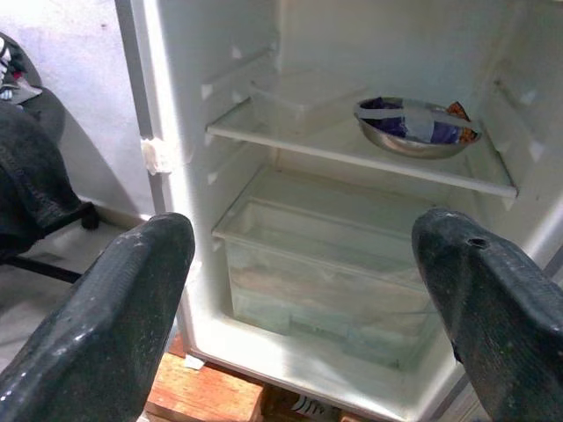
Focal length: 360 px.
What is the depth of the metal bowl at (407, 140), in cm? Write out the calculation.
Real span ≈ 11.5 cm
Endpoints: (363, 131), (459, 152)
Span in the image = sqrt((459 - 363)^2 + (152 - 131)^2) = 98 px
Depth = focal length * real span / span in the image = 360 * 11.5 / 98 = 42.2 cm
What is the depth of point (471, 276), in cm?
7.4
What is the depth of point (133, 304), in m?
0.065
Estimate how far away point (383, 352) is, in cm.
61.8
